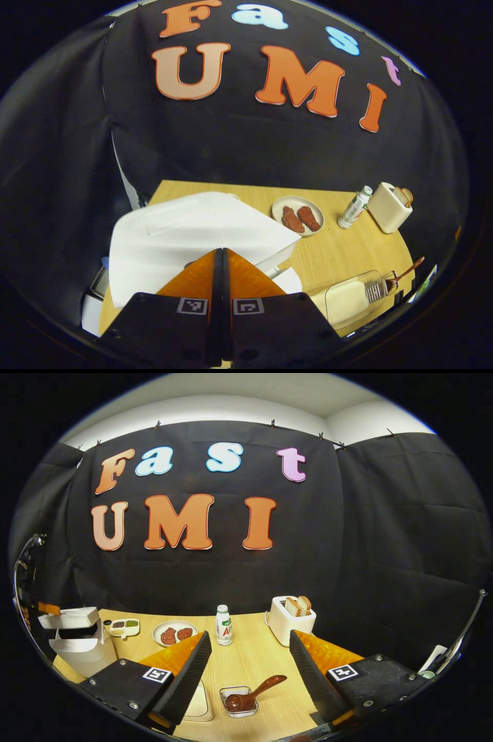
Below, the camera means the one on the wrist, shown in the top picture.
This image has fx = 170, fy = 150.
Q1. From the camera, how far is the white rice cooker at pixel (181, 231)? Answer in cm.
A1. 20.1cm

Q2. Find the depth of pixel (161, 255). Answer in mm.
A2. 158mm

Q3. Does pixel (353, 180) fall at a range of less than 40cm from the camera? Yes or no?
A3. no

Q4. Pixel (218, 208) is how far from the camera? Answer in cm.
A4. 25.7cm

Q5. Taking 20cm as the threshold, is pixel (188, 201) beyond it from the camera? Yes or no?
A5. yes

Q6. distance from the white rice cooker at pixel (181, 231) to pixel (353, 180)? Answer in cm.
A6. 89.4cm

